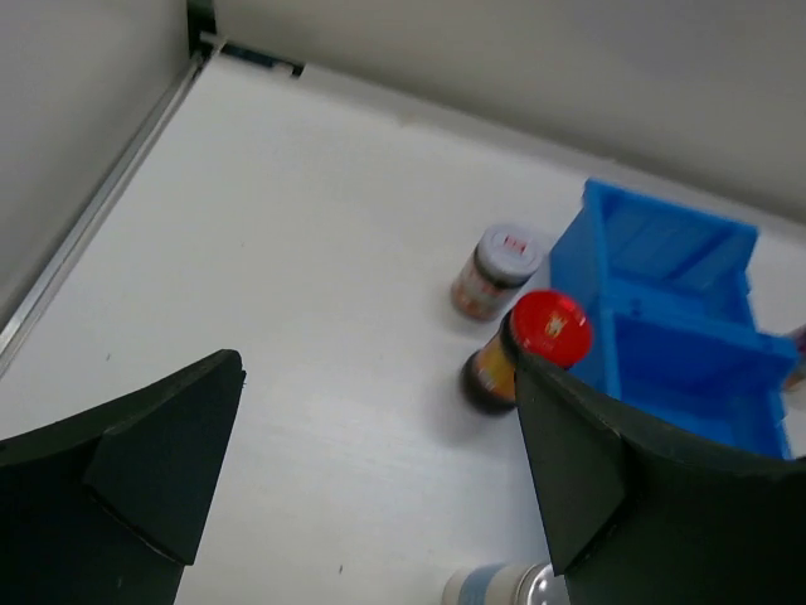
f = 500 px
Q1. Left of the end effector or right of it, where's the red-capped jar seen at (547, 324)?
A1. right

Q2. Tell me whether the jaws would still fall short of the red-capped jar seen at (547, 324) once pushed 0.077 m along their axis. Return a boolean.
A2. true

